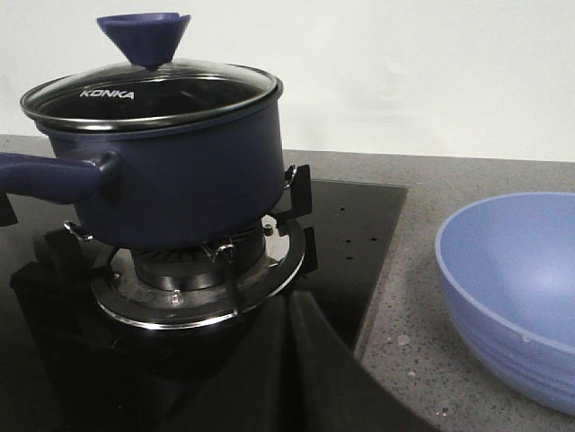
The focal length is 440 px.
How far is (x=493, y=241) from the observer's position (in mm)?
305

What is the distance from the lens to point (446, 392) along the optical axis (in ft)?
0.828

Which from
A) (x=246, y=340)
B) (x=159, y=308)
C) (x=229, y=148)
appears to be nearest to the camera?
(x=246, y=340)

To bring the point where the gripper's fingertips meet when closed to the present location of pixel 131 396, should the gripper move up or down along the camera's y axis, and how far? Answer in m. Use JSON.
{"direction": "down", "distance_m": 0.081}

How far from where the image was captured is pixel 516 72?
492 mm

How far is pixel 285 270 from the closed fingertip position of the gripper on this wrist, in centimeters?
23.0

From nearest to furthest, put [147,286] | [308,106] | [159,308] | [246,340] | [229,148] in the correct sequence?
[246,340]
[229,148]
[159,308]
[147,286]
[308,106]

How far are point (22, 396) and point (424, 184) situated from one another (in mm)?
403

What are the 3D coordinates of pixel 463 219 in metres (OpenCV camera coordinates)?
(0.115, 0.008, 0.295)

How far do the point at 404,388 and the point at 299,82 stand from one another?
410 millimetres

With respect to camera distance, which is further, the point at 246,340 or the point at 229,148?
the point at 229,148

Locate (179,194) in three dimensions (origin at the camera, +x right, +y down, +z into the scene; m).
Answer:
(-0.068, -0.007, 0.269)

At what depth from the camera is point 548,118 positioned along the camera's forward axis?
505 millimetres

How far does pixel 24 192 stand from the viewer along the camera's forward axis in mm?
225

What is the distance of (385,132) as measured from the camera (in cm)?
56.6

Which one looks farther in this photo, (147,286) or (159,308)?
(147,286)

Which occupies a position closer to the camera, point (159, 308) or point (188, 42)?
point (159, 308)

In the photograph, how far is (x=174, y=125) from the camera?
248 millimetres

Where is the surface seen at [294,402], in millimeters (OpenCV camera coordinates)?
(1, 45, 101)

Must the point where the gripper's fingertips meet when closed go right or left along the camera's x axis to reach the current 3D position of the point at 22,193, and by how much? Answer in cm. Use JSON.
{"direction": "left", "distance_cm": 13.7}

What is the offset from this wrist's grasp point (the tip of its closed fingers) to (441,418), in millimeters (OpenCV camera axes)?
(80, 82, 121)

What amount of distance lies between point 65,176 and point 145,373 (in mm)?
132

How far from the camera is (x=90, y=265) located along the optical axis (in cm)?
36.6

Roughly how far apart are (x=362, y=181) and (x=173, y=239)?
0.278m

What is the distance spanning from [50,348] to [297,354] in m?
0.283

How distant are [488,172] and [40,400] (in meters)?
0.463

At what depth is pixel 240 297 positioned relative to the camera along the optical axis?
1.050 ft
